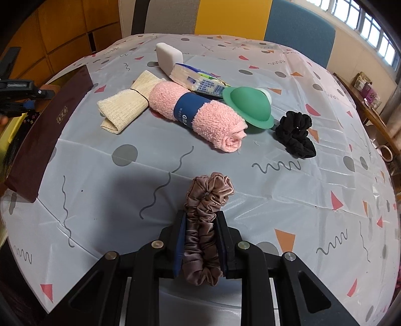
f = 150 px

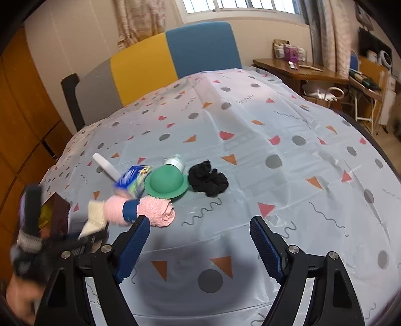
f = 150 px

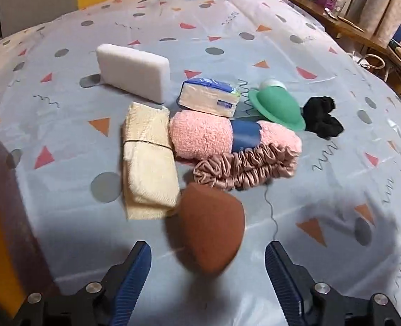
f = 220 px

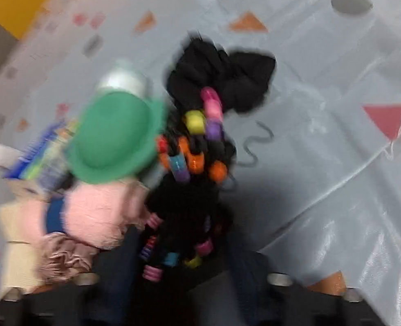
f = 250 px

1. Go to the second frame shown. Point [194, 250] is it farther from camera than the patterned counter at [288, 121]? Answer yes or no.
No.
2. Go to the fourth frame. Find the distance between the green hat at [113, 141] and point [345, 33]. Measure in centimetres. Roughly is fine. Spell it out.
Sixteen centimetres.
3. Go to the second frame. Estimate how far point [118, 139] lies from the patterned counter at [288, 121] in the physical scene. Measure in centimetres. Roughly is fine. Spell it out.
Fifty-three centimetres.
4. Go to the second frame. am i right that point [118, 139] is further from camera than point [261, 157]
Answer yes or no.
Yes.
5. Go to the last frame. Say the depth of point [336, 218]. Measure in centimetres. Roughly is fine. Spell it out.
Eleven centimetres.
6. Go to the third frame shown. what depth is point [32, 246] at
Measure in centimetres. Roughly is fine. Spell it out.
Fourteen centimetres.
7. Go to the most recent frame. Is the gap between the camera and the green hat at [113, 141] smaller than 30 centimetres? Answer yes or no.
Yes.
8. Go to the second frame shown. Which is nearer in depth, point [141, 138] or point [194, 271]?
Point [194, 271].
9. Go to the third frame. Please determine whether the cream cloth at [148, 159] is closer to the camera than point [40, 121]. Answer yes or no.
Yes.
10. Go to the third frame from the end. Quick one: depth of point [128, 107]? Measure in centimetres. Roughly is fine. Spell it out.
Seventy-eight centimetres.
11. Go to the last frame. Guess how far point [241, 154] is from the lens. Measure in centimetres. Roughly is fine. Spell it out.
Fourteen centimetres.
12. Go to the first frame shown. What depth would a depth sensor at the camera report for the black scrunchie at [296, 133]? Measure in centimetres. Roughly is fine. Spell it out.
Sixteen centimetres.
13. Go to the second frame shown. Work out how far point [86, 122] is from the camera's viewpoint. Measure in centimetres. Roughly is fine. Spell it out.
Eighty-seven centimetres.
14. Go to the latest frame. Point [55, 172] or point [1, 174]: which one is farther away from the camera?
Point [1, 174].
